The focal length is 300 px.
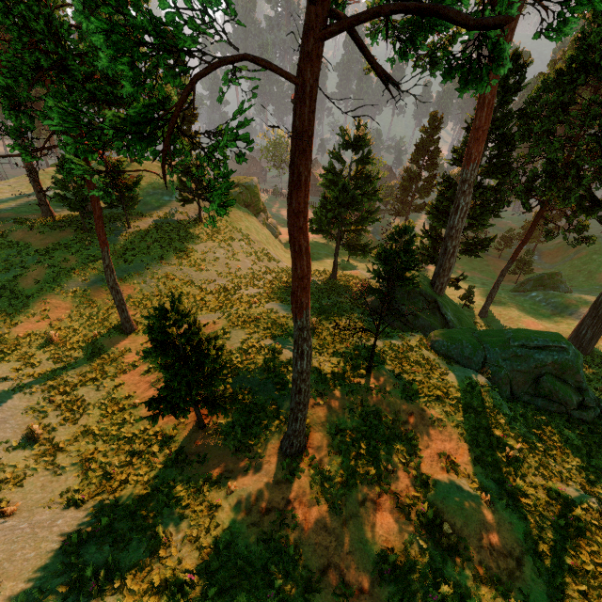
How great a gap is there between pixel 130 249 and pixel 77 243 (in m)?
4.12

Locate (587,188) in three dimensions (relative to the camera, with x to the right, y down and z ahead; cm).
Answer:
(2556, -1003, 2686)

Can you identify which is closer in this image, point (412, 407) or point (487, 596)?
point (487, 596)

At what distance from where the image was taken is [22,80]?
1128cm

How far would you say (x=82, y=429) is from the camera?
43.4 ft

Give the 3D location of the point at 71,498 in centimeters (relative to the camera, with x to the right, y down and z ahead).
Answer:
(-737, 634, 968)

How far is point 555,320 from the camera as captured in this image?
35594mm

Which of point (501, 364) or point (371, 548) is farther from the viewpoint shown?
point (501, 364)

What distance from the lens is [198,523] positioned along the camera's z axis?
863 cm

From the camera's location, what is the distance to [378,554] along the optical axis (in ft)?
26.9

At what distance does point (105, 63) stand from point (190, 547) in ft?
35.3

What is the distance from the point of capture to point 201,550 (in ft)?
25.9

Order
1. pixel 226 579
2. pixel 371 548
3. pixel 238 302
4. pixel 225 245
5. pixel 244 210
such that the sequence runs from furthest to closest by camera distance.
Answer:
1. pixel 244 210
2. pixel 225 245
3. pixel 238 302
4. pixel 371 548
5. pixel 226 579

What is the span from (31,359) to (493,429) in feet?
77.1

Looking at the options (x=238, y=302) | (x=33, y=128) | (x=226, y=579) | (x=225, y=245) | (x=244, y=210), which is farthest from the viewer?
(x=244, y=210)

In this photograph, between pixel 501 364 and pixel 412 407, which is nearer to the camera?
pixel 412 407

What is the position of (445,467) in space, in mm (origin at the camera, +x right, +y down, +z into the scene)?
(5179, 5989, 10797)

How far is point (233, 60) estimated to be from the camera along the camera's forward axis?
5.00 metres

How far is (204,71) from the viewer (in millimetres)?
5043

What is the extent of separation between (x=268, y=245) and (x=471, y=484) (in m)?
36.7

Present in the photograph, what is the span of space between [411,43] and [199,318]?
1830 cm

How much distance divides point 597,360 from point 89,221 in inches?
1961

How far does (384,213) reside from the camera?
73.8 m
